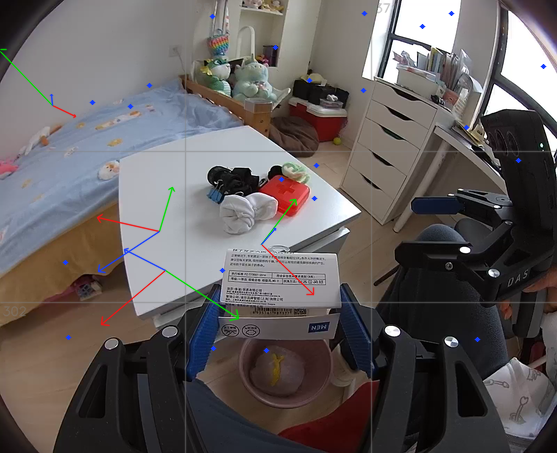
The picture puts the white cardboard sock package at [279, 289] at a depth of 10.9 cm.
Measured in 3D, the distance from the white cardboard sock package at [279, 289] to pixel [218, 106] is 76.7 cm.
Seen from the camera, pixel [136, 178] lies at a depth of 32.2 cm.
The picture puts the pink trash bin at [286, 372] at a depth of 53.0 cm.
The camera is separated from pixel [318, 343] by 45.5 cm.
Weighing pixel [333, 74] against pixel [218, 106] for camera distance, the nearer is pixel [218, 106].
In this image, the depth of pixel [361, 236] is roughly 98.8 cm.
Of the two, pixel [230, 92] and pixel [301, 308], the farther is pixel [230, 92].
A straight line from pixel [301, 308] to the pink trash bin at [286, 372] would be 55.5 cm long.
